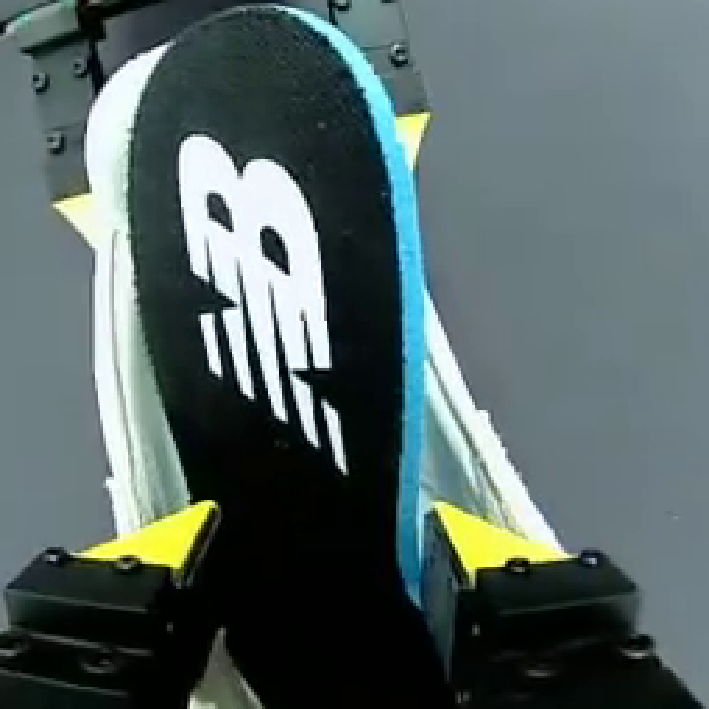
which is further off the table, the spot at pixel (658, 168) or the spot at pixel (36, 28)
spot at pixel (36, 28)
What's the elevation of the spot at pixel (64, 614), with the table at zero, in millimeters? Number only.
130
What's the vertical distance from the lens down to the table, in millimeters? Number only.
207
